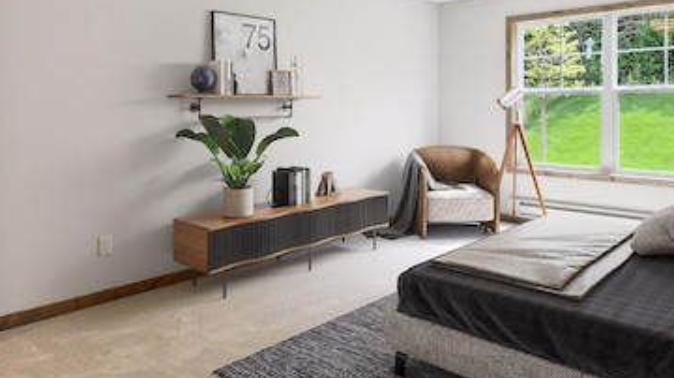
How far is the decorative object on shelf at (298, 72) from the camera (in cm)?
474.2
